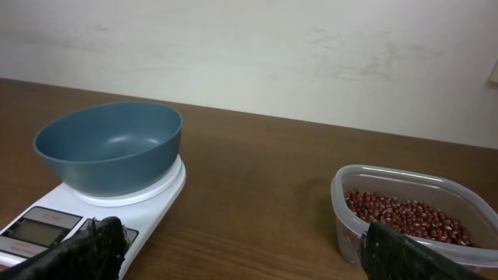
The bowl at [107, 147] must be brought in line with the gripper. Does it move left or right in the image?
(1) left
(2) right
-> (2) right
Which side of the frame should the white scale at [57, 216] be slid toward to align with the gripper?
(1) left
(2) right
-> (2) right
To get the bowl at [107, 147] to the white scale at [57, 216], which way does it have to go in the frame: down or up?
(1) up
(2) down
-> (2) down
